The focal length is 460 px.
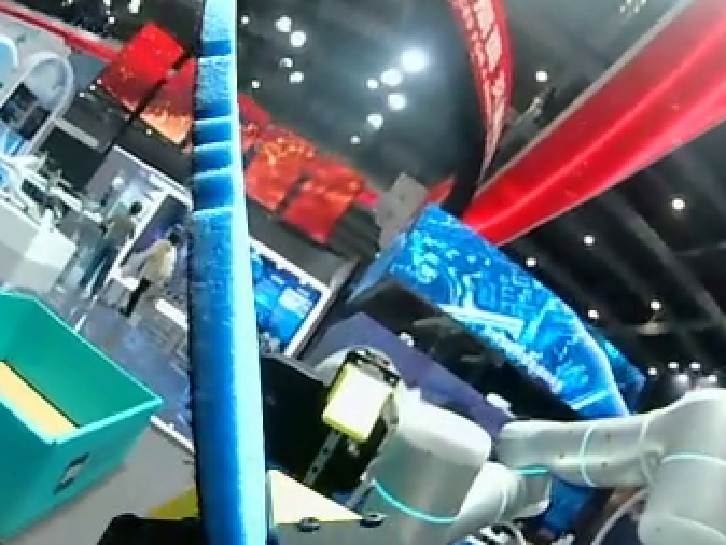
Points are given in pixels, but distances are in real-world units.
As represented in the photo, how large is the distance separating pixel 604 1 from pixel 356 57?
3188 millimetres

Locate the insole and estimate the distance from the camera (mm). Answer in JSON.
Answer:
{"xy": [225, 289], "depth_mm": 62}

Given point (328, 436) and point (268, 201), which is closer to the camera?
point (328, 436)

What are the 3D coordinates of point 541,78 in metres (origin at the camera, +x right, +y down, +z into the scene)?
(2.054, -2.131, 4.470)

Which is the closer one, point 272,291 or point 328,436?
point 328,436

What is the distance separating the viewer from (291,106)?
664.3cm

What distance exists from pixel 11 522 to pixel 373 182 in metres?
6.705

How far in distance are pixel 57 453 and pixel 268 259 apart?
5.846 meters

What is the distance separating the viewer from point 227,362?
0.060 m

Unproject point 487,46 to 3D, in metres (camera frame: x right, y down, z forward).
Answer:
(1.313, -2.211, 4.002)

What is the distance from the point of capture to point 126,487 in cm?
57.2

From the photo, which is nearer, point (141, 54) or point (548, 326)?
point (548, 326)

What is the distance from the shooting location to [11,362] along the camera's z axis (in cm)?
61.4

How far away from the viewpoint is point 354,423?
0.177 m

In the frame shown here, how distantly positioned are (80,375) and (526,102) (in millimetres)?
5302

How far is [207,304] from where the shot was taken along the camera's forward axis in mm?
61

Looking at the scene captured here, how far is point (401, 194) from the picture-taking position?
6.484m

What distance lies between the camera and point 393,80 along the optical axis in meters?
5.447
